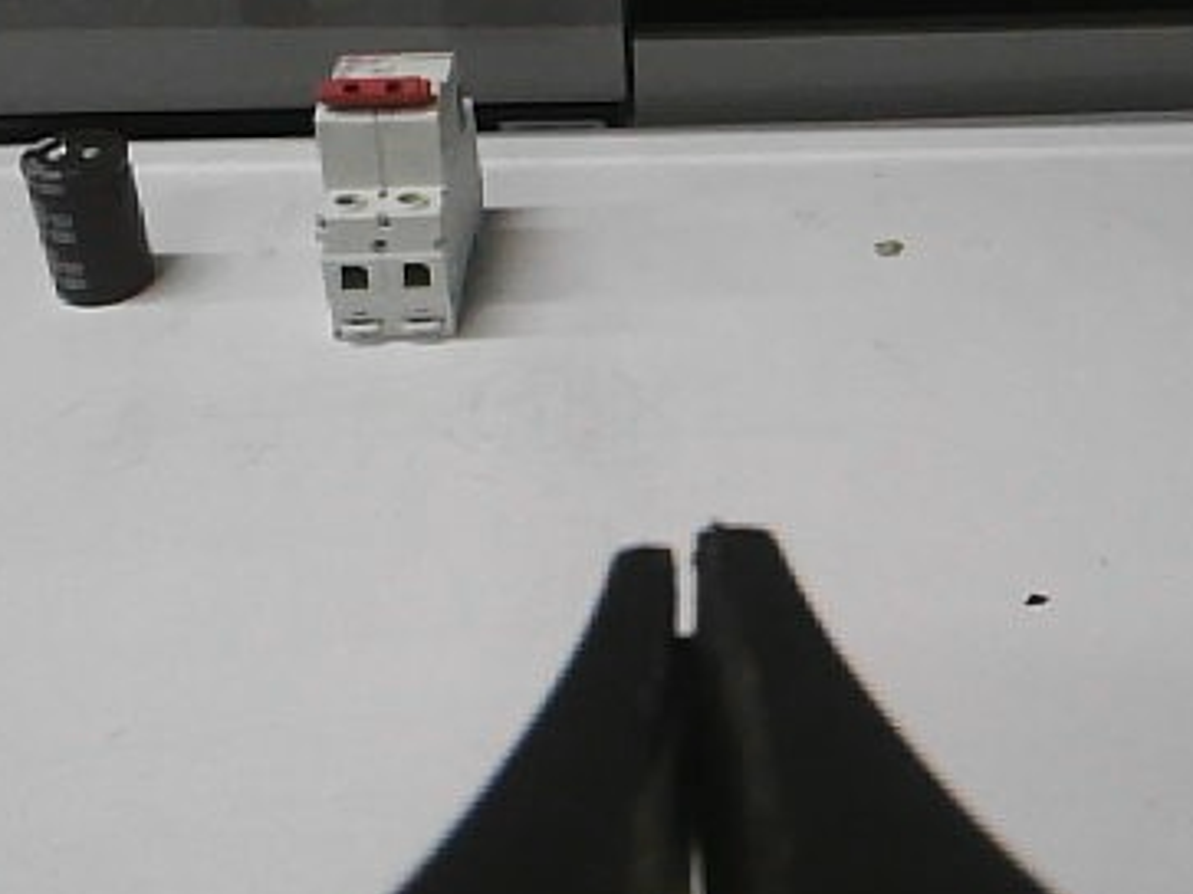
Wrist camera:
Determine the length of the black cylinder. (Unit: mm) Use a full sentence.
The longest side of the black cylinder is approximately 51 millimetres.
